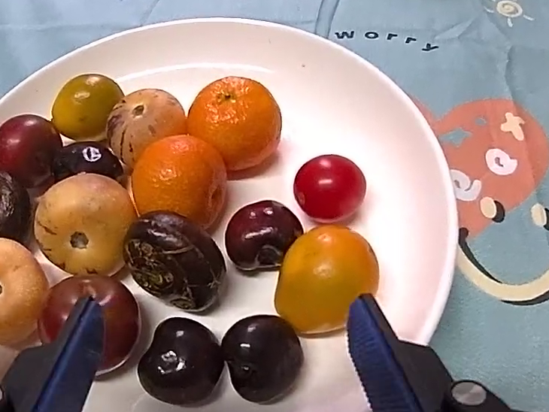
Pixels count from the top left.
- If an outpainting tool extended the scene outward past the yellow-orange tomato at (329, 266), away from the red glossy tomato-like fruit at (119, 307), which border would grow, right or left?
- right
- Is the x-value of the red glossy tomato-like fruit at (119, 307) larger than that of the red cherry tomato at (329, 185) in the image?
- no
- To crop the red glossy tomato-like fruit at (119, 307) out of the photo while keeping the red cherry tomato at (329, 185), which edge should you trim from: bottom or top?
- bottom
